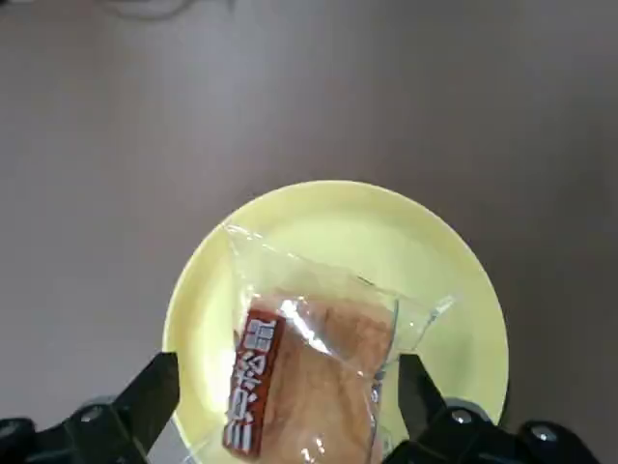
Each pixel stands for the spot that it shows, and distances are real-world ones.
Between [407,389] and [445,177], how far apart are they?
147mm

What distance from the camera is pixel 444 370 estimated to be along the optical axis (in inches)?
8.31

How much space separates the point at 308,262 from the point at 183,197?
3.62 inches

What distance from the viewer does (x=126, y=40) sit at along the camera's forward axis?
0.859ft

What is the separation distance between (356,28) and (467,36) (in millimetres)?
73

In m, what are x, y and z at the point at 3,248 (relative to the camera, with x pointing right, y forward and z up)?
(-0.204, 0.246, -0.008)

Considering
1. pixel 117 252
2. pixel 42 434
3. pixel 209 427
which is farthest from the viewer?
pixel 117 252

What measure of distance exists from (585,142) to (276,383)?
23.0cm

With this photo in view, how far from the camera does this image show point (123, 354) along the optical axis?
23.1 centimetres

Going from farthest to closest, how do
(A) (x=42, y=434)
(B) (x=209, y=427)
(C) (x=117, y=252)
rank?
(C) (x=117, y=252) → (B) (x=209, y=427) → (A) (x=42, y=434)

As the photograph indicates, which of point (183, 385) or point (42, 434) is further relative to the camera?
point (183, 385)

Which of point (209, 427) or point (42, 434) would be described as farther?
point (209, 427)

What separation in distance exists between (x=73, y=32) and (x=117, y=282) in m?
0.184

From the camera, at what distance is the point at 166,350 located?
20.5cm

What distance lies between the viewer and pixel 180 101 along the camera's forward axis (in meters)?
0.252

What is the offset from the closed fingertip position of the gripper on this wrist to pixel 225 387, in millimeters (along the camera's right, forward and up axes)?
(-41, 59, -36)

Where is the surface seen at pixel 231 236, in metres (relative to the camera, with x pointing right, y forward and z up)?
(-0.047, 0.222, 0.001)

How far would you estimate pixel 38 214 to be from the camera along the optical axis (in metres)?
0.248

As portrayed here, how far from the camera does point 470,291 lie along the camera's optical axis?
0.678 ft

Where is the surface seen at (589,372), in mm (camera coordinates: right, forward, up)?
(157, 209, -76)

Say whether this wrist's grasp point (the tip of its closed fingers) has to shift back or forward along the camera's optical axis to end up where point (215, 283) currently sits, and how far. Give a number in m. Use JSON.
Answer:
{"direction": "forward", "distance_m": 0.066}

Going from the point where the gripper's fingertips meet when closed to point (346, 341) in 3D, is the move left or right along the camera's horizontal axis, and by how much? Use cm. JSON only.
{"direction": "right", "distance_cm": 2.2}

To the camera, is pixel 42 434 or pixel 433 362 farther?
pixel 433 362

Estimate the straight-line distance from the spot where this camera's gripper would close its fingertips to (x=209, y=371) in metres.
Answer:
0.083

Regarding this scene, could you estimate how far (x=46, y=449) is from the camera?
3.64 inches

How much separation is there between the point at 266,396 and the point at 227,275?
0.095 metres

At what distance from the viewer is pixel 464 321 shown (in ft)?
0.685
